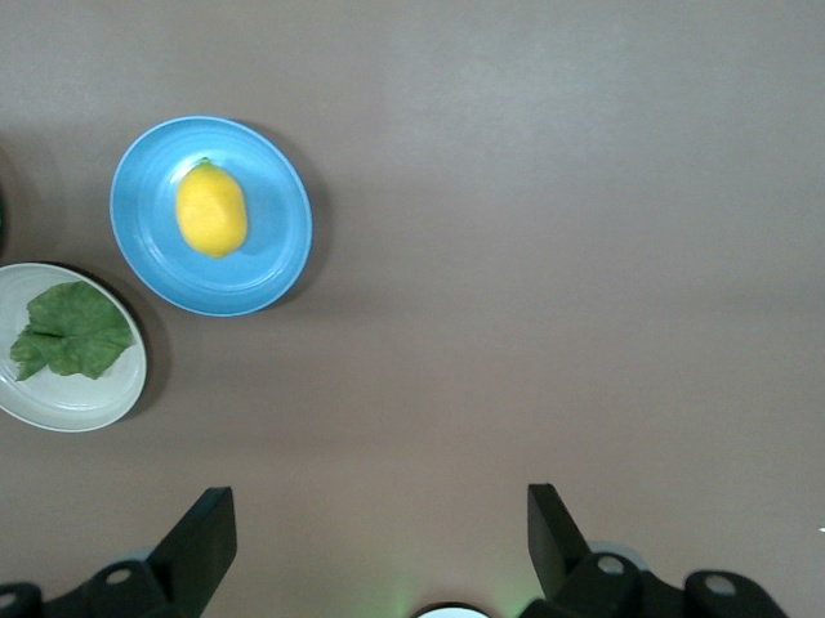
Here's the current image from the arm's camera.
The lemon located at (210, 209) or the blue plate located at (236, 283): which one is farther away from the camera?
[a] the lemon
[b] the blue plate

[b] the blue plate

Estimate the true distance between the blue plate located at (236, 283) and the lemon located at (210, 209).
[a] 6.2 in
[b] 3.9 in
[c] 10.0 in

[b] 3.9 in

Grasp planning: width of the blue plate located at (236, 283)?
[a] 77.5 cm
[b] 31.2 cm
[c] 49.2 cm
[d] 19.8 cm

[d] 19.8 cm

